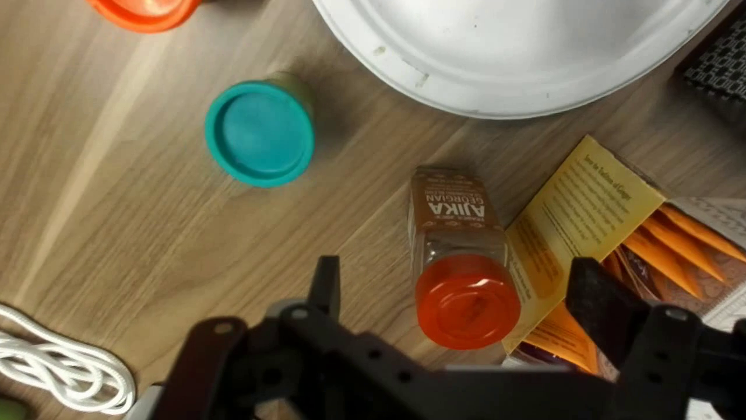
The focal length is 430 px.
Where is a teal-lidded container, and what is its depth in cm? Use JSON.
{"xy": [261, 133], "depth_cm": 20.2}
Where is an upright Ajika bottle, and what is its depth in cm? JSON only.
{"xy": [458, 202], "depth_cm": 22.0}
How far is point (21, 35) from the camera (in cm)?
23.1
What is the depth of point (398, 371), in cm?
8.6
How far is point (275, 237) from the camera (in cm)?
29.2
